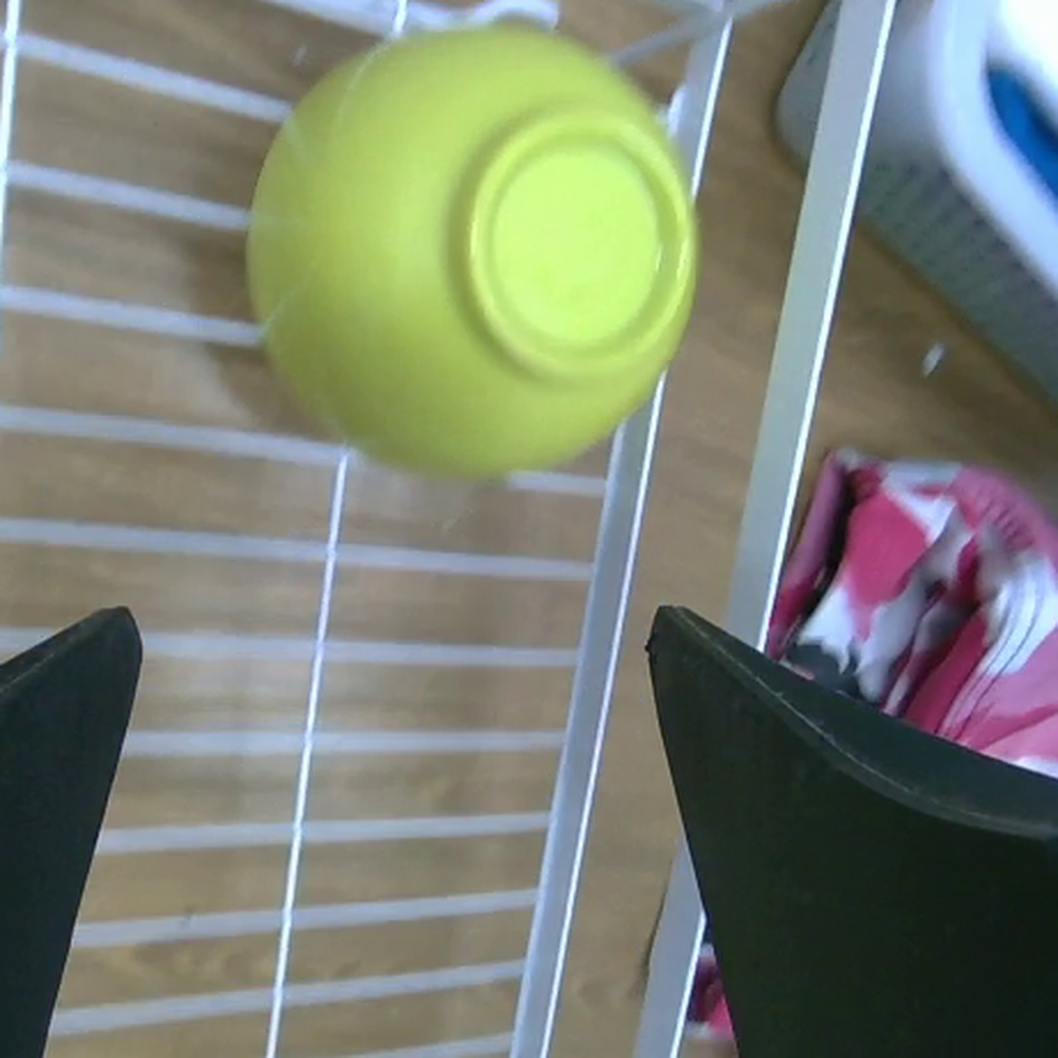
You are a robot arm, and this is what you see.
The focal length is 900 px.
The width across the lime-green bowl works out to 3.8 inches.
